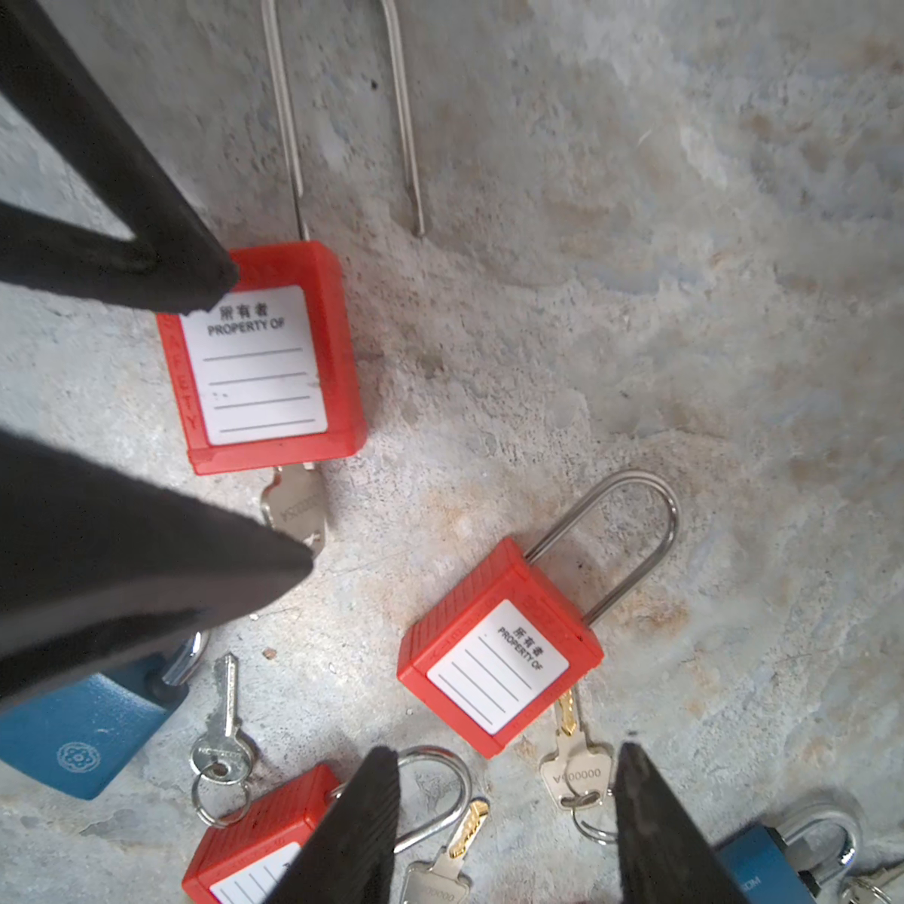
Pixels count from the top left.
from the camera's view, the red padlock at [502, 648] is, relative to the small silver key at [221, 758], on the right.
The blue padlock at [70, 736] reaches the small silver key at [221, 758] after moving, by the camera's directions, 29 mm to the right, 17 mm down and 22 mm forward.
